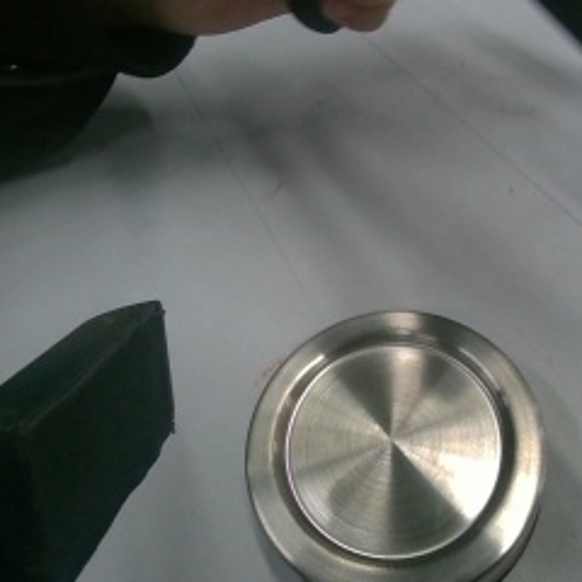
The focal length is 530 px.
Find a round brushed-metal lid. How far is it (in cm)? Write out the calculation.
Position in the image: (396, 440)
Edges: (248, 447), (541, 447)
Size in pixels = 541 − 248 = 293 px
True size ≈ 7.1 cm
Depth = focal length × true size ÷ size in pixels = 530 × 7.1 ÷ 293 = 12.8 cm
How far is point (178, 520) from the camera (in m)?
0.141
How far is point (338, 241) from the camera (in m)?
0.191
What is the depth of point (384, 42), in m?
0.265
